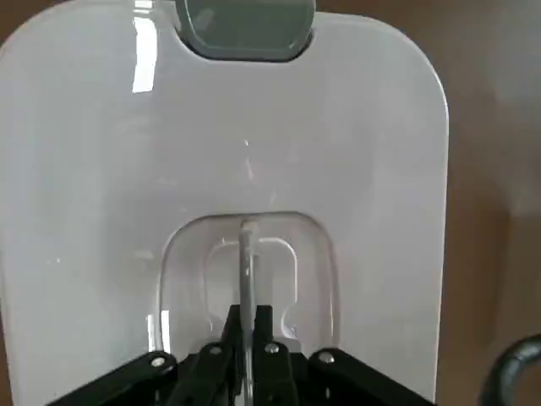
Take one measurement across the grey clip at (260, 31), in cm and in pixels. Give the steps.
Real size ≈ 6.1 cm
Opposite edges: (178, 31), (311, 31)
Size in the image = 311 - 178 = 133 px
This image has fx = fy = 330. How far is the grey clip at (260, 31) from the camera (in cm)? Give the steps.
Distance from the camera = focal length · real size / size in the image = 330 · 6.1 / 133 = 15.1 cm
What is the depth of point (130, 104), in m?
0.15
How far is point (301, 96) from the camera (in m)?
0.16
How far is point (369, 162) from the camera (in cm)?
17.3
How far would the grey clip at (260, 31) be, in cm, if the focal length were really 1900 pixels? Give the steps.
Distance from the camera = focal length · real size / size in the image = 1900 · 6.1 / 133 = 87.1 cm
